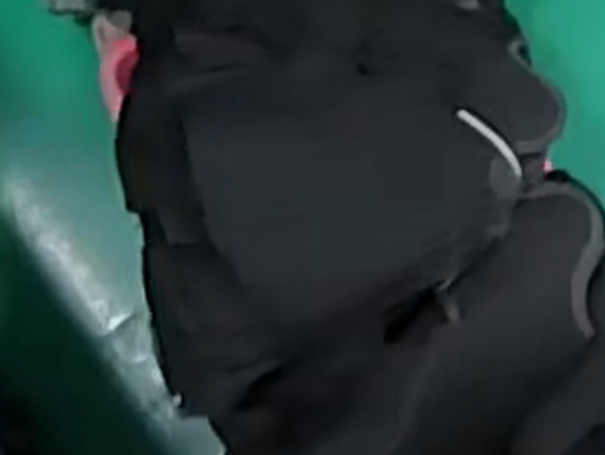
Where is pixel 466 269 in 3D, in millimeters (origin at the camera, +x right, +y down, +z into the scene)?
(115, 29, 912)

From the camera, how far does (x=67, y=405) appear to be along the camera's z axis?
1.379 m

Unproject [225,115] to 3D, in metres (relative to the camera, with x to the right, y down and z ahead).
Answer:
(-0.050, -0.075, 0.873)

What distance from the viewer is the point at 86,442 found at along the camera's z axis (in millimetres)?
1359

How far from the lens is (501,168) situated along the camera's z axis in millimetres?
905

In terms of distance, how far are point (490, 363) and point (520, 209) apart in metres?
0.116

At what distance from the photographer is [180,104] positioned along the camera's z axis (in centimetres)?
87.0

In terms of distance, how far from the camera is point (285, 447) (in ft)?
3.042

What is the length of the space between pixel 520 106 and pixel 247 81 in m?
0.196

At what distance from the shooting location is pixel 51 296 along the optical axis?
4.708 ft

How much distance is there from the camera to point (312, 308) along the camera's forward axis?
2.937 ft

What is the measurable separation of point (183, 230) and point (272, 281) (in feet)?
0.231

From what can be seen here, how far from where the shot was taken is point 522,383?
945 millimetres

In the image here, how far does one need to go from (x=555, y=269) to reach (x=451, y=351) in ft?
0.307

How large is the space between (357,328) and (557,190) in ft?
0.556

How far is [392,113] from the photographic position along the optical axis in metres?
0.902

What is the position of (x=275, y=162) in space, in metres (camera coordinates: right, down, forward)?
(-0.017, -0.044, 0.882)

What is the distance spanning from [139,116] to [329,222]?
0.159m
